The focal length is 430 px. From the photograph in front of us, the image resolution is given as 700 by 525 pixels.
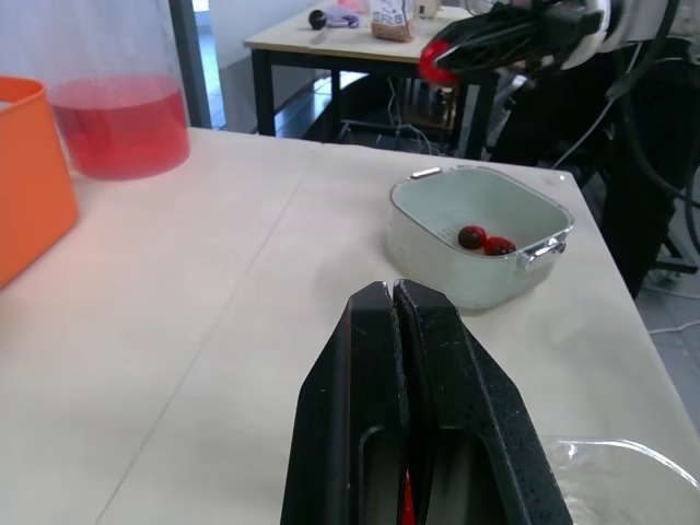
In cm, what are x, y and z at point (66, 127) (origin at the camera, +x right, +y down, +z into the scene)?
(-36.3, -17.3, 54.1)

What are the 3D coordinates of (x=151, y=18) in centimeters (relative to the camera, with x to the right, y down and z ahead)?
(-24.8, -30.3, 52.7)

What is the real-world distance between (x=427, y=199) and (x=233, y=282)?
0.226m

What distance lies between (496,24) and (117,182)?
0.511 metres

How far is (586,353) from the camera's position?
0.372 meters

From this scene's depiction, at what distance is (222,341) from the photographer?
1.184 ft

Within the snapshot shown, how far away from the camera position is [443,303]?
0.078 metres

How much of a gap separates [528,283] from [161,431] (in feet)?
1.118

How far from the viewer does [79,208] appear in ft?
1.702

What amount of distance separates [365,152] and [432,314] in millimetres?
634

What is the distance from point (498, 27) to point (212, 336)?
0.310 m

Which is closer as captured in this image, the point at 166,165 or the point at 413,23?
the point at 166,165

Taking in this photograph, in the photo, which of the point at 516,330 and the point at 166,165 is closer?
the point at 516,330

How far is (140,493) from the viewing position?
0.261m

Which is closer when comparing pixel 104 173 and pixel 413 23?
pixel 104 173

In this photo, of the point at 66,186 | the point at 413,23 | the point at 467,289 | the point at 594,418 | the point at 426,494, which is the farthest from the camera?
the point at 413,23

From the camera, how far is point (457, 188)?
494 mm

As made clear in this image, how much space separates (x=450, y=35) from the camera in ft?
0.848

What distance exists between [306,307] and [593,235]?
0.359 meters

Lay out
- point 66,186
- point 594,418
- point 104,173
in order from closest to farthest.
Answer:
point 594,418 < point 66,186 < point 104,173

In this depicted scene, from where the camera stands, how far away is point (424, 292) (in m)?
0.083

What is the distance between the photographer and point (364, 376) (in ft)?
0.206

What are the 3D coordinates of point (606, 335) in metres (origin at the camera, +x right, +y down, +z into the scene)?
(0.232, 0.065, 0.392)
